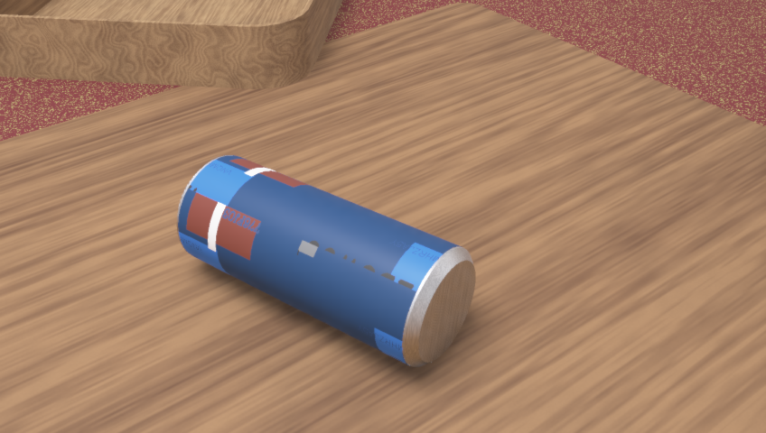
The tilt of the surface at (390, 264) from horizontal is 26 deg.
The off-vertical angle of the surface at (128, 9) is 90 deg.
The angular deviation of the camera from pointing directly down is 54 deg.
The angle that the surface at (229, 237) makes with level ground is 65 deg.
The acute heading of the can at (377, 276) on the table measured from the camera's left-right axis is 35 deg.
